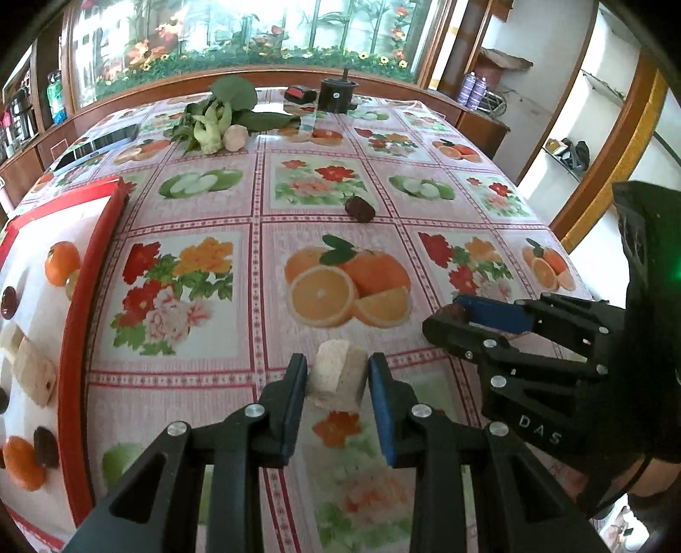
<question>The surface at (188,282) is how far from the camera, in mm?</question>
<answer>152 mm</answer>
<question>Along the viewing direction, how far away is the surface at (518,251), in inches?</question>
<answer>9.1 in</answer>
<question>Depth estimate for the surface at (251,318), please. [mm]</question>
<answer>147 mm</answer>
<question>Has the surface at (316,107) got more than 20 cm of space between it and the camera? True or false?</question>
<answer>True</answer>
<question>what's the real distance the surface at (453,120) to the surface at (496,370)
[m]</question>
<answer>1.462 m</answer>
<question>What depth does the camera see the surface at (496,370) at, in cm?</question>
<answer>9.3 cm</answer>
